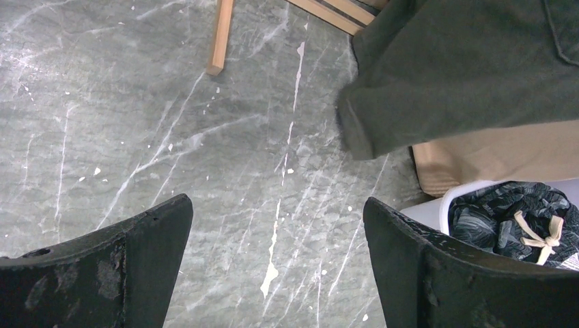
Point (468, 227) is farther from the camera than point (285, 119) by 9.4 centimeters.
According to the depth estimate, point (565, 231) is 48.4 centimeters from the camera.
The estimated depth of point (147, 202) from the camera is 28.1 centimeters.
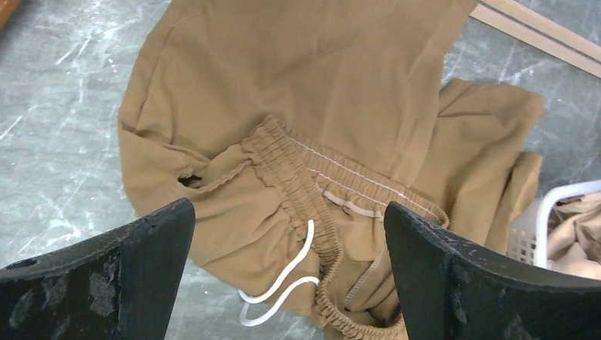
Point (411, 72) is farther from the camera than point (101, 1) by 11.4 centimeters.
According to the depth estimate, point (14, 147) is 25.7 centimeters from the camera.
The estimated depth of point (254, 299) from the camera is 31.1 centimeters.
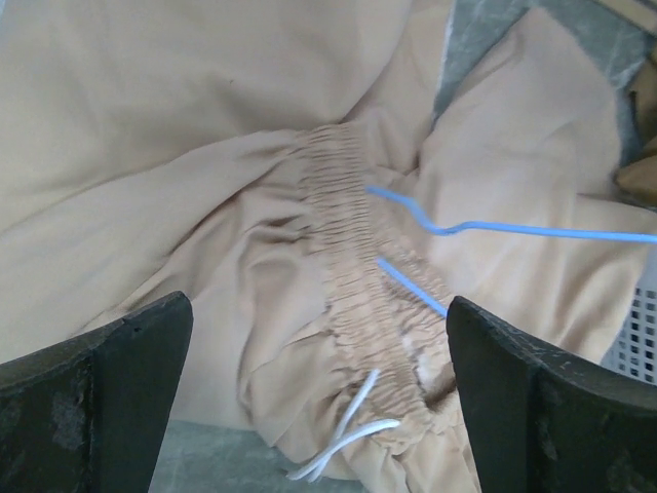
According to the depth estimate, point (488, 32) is 35.6 centimeters from the camera.
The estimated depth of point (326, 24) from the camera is 26.5 centimeters.
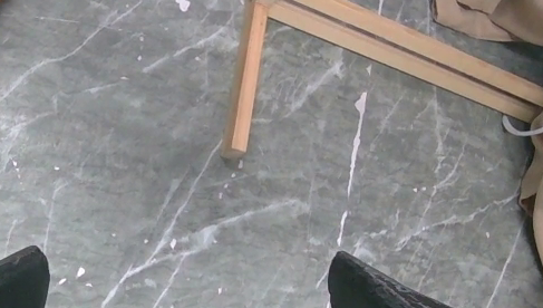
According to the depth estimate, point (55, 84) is 32.3 centimeters from the camera.
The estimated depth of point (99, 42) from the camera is 34.6 centimeters.
